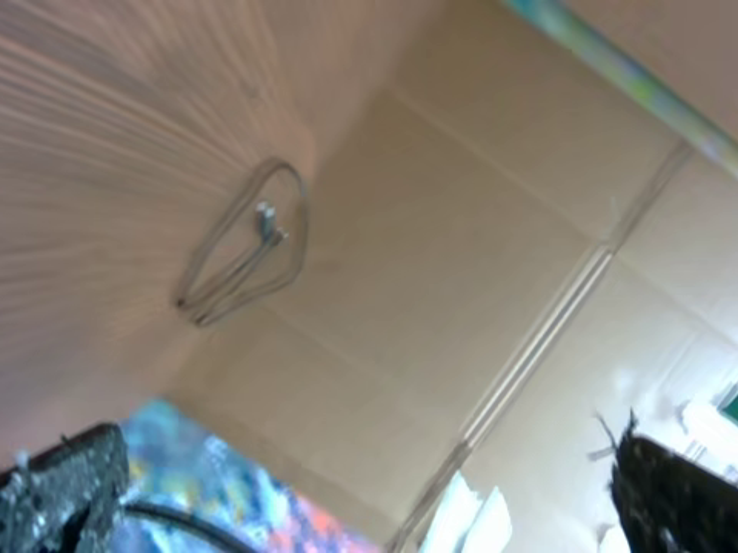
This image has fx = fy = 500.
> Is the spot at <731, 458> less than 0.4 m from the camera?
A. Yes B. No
B
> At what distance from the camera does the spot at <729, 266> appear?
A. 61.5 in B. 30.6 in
B
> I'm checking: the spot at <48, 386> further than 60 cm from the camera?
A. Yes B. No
B
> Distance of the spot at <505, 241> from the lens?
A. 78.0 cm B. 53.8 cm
A
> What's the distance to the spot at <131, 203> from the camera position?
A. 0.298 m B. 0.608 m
A
